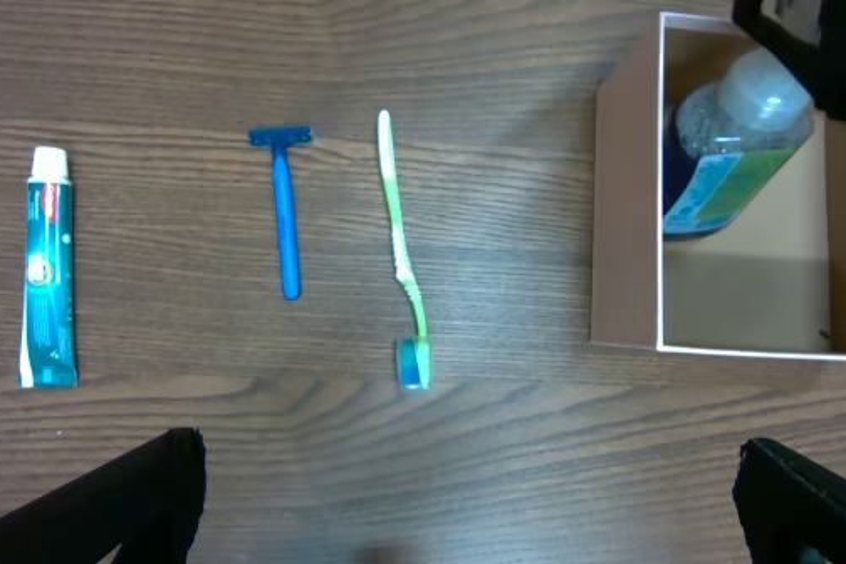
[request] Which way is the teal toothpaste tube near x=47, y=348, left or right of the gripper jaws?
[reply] The answer is left.
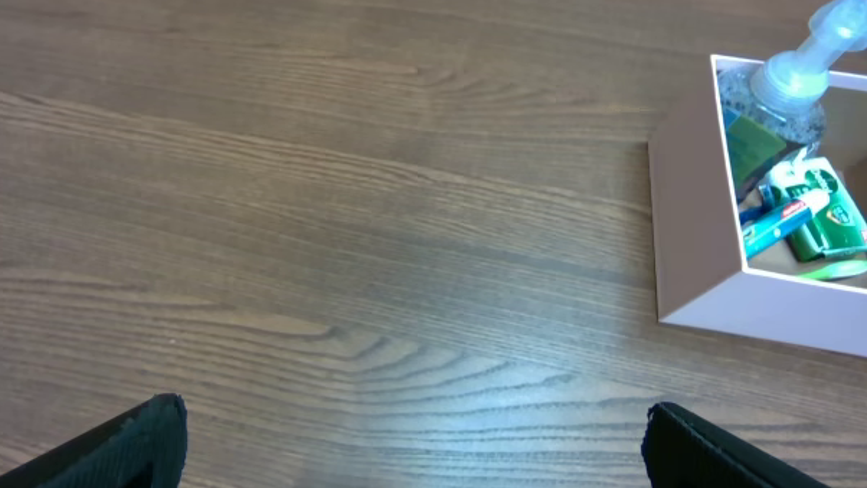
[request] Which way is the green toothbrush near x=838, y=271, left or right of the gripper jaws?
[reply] The answer is right.
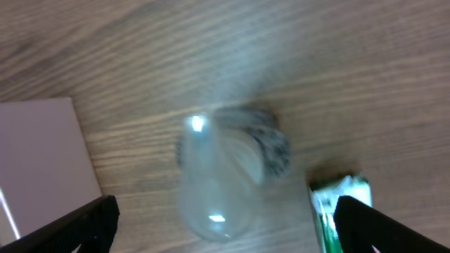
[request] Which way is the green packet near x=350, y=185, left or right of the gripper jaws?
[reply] The answer is right.
